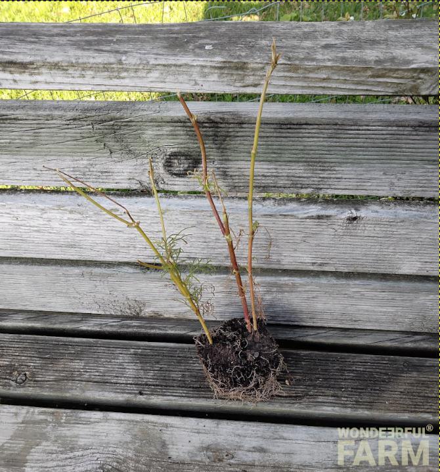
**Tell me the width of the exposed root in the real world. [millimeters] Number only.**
88

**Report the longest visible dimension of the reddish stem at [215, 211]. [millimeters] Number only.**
213

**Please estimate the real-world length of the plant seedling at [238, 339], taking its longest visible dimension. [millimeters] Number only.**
366

